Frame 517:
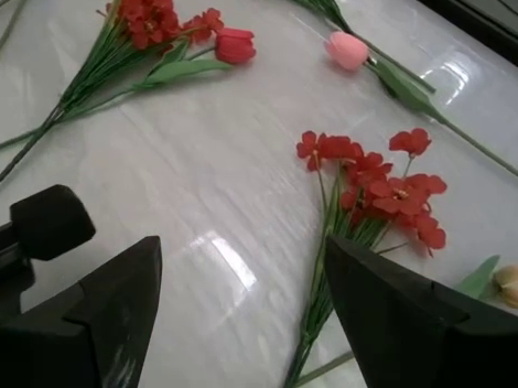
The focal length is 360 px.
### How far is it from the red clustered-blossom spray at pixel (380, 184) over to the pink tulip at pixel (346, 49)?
17.6 centimetres

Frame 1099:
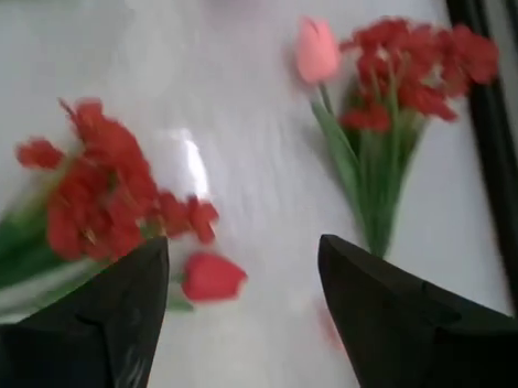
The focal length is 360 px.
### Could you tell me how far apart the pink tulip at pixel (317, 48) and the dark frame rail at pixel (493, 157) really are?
20.4 centimetres

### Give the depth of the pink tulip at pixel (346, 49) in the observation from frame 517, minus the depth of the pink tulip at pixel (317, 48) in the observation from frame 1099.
12.0 centimetres

